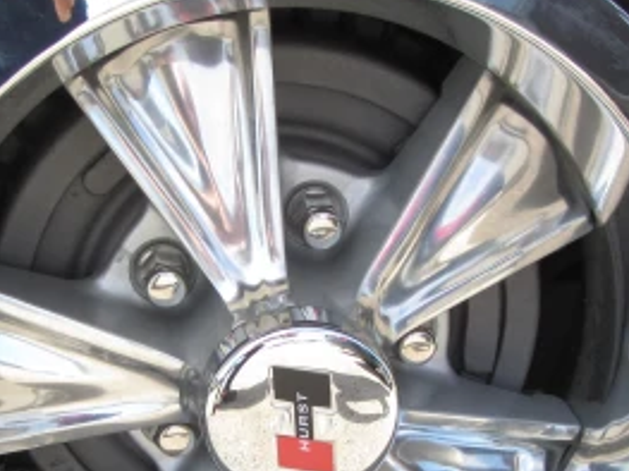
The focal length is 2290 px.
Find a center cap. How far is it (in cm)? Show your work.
Position in the image: (300, 414)
Endpoints: (206, 433), (395, 393)
Apparent span = sqrt((395 - 206)**2 + (433 - 393)**2) = 193 px
Actual span ~ 8.4 cm
Depth = focal length * actual span / apparent span = 2290 * 8.4 / 193 = 99.7 cm
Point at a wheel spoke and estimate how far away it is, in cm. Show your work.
Position in the image: (202, 144)
Endpoints: (161, 34), (259, 300)
Apparent span = sqrt((259 - 161)**2 + (300 - 34)**2) = 283 px
Actual span ~ 11.8 cm
Depth = focal length * actual span / apparent span = 2290 * 11.8 / 283 = 95.5 cm
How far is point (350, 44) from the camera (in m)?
1.01
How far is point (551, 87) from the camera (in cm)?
95.5
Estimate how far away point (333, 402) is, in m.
0.99
